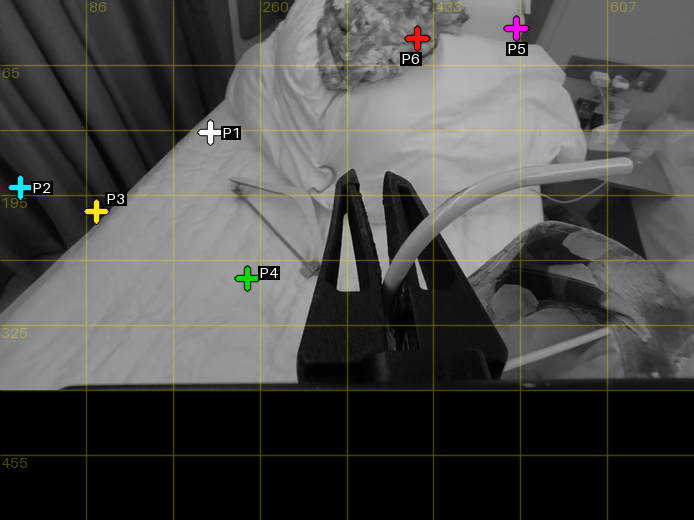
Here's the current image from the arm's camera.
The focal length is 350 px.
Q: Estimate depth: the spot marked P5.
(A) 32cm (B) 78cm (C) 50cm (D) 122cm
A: (D) 122cm
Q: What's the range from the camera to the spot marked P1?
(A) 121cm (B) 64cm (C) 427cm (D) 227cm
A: (A) 121cm
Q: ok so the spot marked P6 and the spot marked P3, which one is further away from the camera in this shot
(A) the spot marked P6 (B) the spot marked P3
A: (B) the spot marked P3
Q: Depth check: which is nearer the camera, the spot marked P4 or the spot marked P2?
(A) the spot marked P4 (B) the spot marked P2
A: (A) the spot marked P4
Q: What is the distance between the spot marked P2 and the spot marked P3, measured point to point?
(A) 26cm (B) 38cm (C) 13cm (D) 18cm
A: (A) 26cm
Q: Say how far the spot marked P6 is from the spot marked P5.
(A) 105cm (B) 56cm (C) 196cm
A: (B) 56cm
